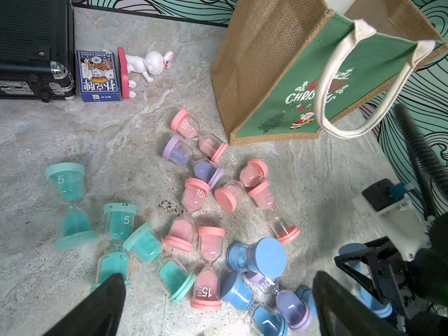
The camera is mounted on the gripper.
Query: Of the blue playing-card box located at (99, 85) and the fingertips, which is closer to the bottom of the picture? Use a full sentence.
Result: The fingertips are nearer the bottom of the picture than the blue playing-card box located at (99, 85).
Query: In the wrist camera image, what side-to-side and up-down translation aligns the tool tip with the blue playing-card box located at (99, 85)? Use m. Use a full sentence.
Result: Pointing the fingers straight at the blue playing-card box located at (99, 85) calls for a shift of 0.201m to the left and 0.066m up.
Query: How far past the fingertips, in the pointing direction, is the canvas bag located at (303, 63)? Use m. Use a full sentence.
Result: Along where the gripper points, the separation between its tips and the canvas bag located at (303, 63) is 0.199m.
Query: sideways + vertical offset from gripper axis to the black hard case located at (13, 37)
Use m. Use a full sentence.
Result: To aim the arm at the black hard case located at (13, 37), jog it 0.282m to the left and 0.126m up.
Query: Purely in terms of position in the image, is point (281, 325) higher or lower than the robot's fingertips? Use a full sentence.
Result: In the image, point (281, 325) appears lower than the robot's fingertips.
